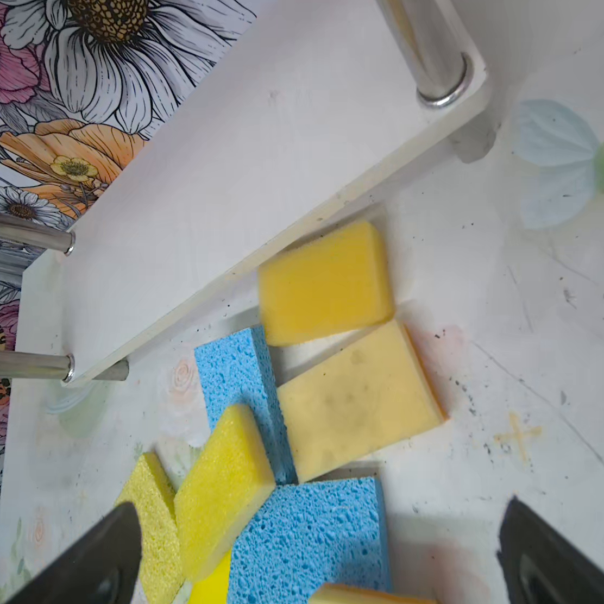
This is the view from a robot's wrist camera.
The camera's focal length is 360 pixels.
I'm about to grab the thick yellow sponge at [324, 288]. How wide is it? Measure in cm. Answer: Roughly 7.1cm.
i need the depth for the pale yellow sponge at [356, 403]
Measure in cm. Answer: Roughly 25.7cm.
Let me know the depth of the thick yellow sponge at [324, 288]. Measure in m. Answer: Roughly 0.285m.
